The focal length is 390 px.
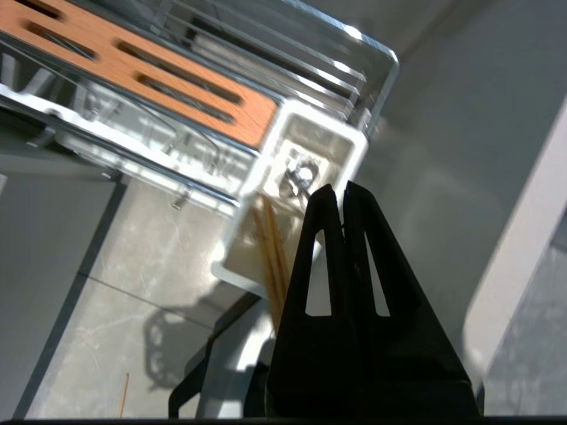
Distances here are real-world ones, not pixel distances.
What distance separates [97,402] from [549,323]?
3.993ft

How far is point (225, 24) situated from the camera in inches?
24.26

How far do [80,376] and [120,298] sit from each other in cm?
23.6

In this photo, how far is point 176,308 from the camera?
3.048 feet

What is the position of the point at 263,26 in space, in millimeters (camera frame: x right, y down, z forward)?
(-30, -274, 569)

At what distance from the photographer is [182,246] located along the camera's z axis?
2.991 feet

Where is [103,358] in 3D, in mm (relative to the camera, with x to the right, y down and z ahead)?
(-436, 356, 948)

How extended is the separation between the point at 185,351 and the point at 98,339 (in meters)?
0.207

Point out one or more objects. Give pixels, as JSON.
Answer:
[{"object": "white cutlery holder", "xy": [296, 177]}]

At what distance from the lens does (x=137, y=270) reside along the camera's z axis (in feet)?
2.964

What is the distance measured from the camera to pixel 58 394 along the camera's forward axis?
38.18 inches

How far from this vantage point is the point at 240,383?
2.174 ft

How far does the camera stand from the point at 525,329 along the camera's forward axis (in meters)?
0.998

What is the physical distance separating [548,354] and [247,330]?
0.911 metres

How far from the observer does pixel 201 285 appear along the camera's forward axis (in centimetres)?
92.6
